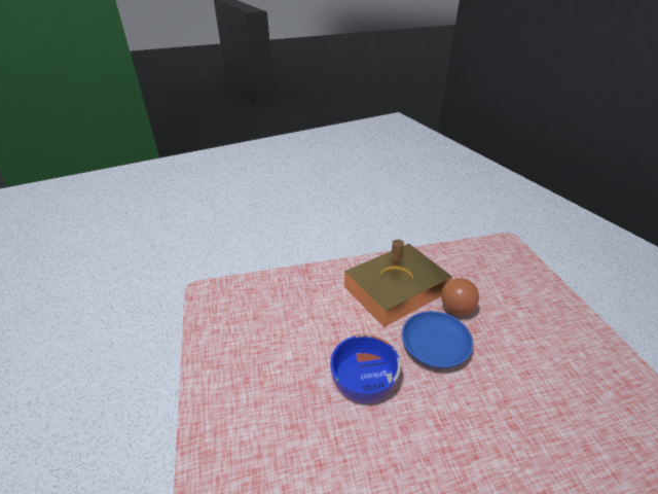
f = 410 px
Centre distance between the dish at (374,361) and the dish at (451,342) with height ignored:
8.1 cm
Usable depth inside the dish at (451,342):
1.0 cm
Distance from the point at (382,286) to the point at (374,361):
8.4 cm
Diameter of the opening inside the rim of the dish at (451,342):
6.5 cm
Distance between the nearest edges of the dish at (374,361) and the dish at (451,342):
1.6 cm
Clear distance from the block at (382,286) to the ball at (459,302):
0.4 cm
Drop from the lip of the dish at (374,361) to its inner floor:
2.0 cm
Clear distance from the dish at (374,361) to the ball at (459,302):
8.5 cm
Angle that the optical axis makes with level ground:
37°
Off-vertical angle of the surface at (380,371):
90°
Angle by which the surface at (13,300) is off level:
0°
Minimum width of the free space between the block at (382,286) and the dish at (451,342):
1.2 cm
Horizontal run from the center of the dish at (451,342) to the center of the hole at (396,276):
8.3 cm
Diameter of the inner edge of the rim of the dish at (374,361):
5.8 cm
